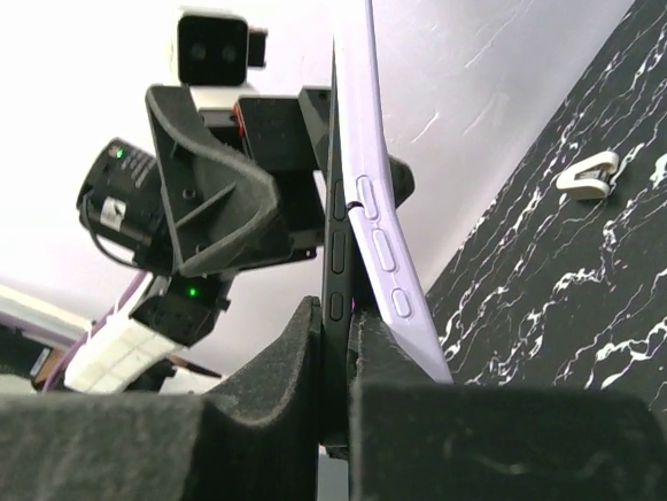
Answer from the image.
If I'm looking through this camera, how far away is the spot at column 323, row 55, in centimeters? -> 67.5 cm
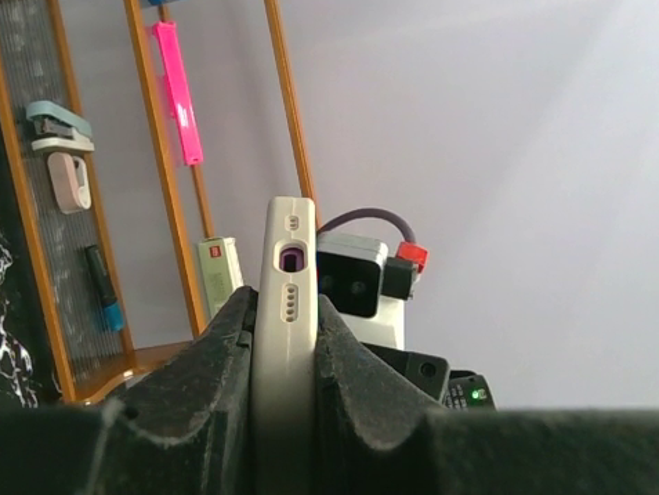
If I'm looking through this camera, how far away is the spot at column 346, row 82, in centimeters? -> 77.7 cm
